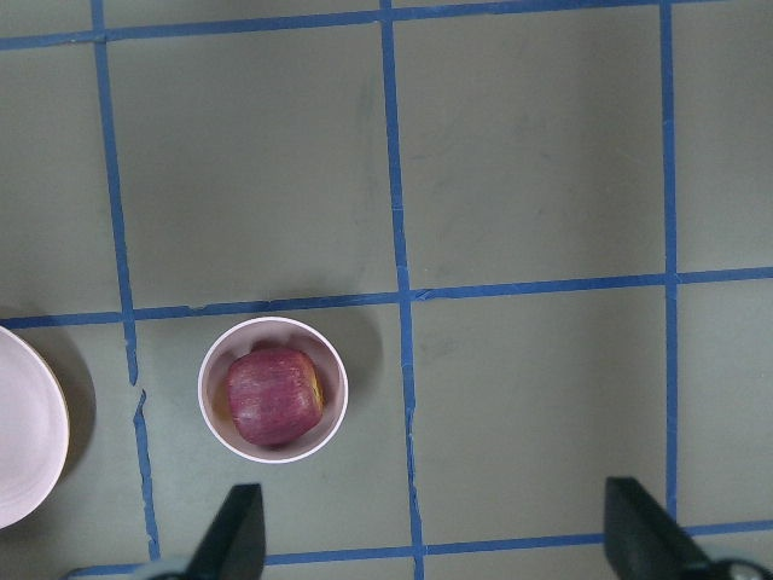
Q1. Which way is the apple from the gripper, left or right?
[a] left
[b] right
A1. [a] left

Q2. Distance the end effector must still advance to come level with the apple?
[a] 602 millimetres
[b] 407 millimetres
[c] 275 millimetres
A2. [c] 275 millimetres

